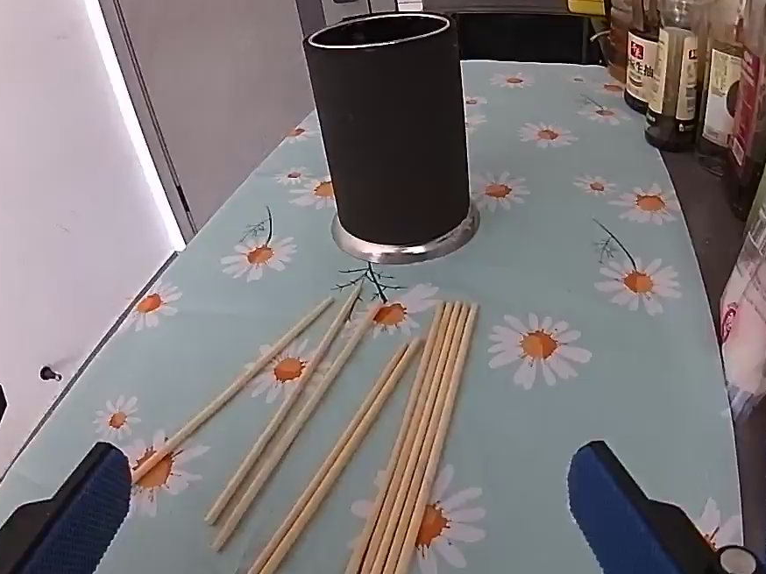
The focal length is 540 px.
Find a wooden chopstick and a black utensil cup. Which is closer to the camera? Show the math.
Wooden chopstick: at (231, 487), depth ≈ 27.2 cm
Black utensil cup: at (387, 84), depth ≈ 31.8 cm
Comparison: 27.2 < 31.8
Closer to the camera: wooden chopstick
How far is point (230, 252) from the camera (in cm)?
44.7
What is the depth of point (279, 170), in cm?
55.1
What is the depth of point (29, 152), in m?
1.327
